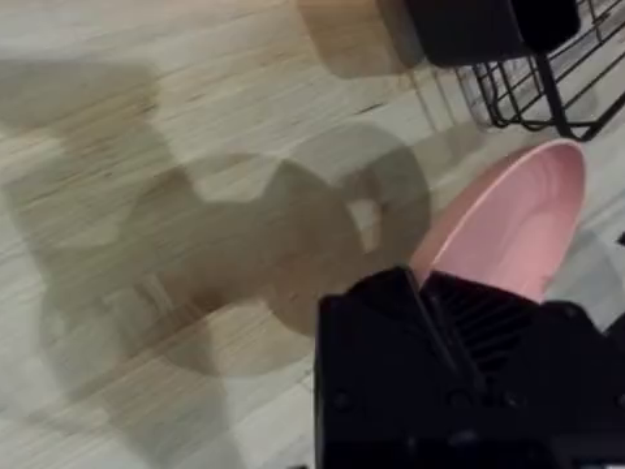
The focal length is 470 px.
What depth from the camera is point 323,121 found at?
37.1 cm

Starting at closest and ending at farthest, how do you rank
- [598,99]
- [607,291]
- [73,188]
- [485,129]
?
1. [73,188]
2. [485,129]
3. [598,99]
4. [607,291]

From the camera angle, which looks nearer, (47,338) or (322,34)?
(47,338)

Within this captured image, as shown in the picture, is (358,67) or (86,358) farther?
(358,67)

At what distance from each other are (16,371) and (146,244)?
10.8cm

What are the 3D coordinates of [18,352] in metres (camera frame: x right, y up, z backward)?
(-0.179, -0.072, -0.286)

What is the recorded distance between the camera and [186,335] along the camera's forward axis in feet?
1.107

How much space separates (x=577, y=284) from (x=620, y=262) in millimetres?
92

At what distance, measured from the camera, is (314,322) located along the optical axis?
0.390 m

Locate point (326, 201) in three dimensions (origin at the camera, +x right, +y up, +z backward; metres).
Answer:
(0.011, 0.027, -0.382)

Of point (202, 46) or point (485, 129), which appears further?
point (485, 129)

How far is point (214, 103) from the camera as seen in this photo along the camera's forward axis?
0.327 m

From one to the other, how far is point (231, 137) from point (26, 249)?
0.148m

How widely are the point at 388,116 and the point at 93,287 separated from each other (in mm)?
264

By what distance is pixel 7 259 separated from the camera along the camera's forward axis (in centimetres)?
27.7

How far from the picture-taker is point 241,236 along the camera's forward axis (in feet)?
1.145

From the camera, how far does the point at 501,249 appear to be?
0.767ft

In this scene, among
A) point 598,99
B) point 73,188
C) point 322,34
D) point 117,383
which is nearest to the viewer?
point 73,188

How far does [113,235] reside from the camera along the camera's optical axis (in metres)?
0.305

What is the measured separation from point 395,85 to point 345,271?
0.162m

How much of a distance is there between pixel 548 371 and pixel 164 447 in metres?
0.295

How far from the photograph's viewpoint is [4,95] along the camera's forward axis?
26.7 centimetres

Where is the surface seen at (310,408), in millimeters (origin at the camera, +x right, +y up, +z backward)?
(-2, -147, -400)
